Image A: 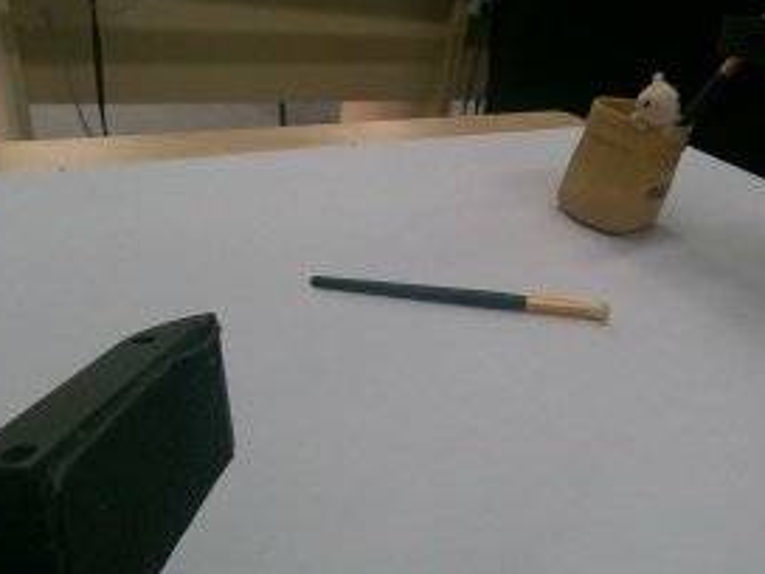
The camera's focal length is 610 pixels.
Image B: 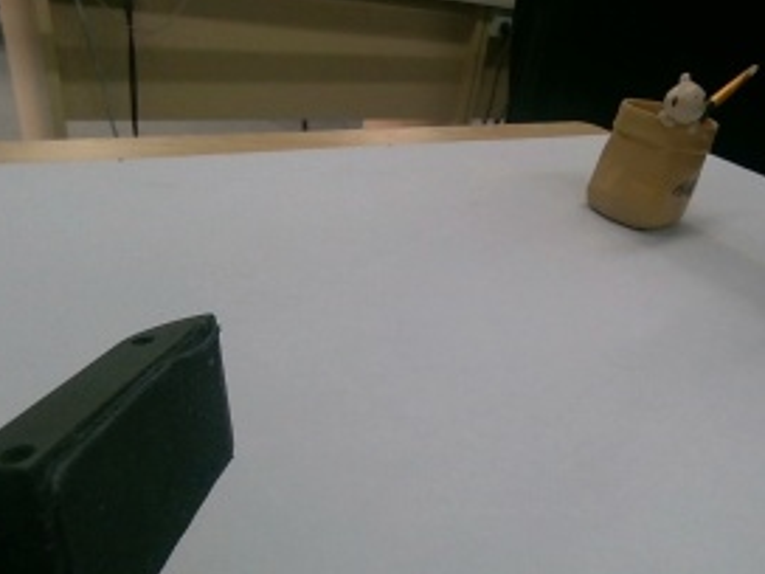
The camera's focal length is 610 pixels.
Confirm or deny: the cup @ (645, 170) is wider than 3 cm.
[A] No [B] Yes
B

